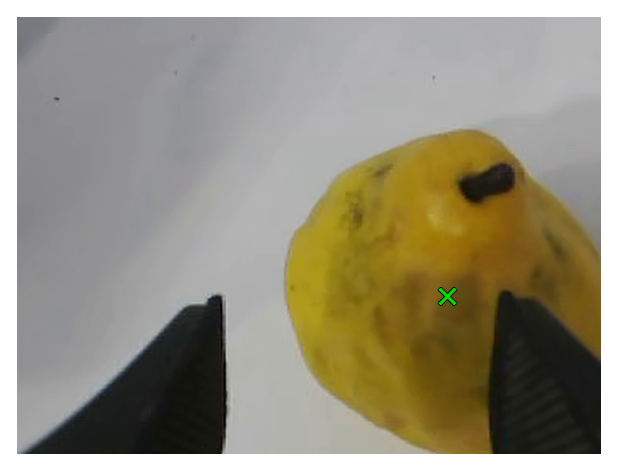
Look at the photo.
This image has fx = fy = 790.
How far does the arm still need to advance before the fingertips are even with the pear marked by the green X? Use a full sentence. Projected onto the approach axis, the distance from the fingertips to the pear marked by the green X comes to 2.2 centimetres.
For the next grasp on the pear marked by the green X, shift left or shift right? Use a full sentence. Measured against the claw, the pear marked by the green X lies right.
